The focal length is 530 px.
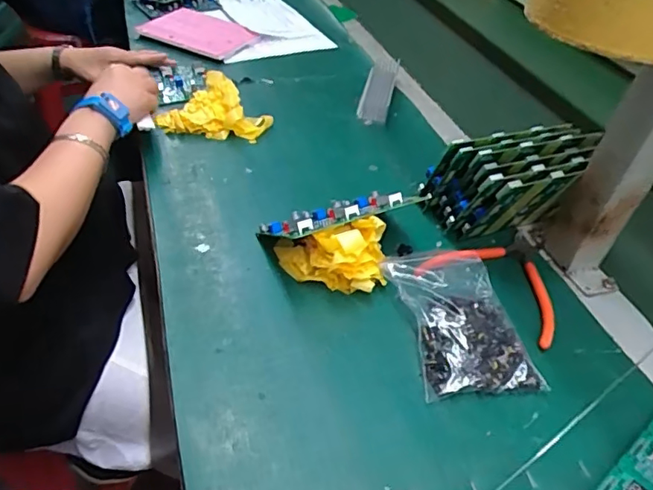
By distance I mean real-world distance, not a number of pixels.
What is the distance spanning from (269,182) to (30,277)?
0.277 m

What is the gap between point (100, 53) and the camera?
72.3 centimetres

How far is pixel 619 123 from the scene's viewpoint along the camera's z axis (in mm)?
471

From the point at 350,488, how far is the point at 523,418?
0.506ft

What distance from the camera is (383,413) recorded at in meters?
0.422

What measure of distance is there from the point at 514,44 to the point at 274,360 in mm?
1472

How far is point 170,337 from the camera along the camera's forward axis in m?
0.443

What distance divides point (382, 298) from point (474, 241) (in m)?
0.143

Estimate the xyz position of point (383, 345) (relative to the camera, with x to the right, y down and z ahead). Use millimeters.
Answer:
(50, 88, 467)

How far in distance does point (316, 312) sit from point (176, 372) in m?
0.140

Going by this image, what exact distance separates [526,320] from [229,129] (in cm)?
42.1

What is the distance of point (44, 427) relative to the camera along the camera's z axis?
24.60 inches

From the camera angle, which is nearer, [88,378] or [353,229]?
[353,229]

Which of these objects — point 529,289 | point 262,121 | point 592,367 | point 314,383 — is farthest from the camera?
point 262,121

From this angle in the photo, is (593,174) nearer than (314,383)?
No

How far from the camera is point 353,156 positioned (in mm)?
672

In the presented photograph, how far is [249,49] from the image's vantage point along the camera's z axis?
2.843 feet

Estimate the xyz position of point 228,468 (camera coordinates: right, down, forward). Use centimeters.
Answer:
(-7.0, 16.0, 37.5)

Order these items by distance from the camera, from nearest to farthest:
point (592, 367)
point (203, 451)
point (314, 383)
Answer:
1. point (203, 451)
2. point (314, 383)
3. point (592, 367)

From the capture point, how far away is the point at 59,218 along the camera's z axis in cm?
49.3

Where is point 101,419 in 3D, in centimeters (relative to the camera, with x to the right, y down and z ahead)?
(-28.0, 21.7, 63.7)

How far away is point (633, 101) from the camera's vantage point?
45.6 centimetres

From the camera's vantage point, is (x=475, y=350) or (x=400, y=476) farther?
(x=475, y=350)
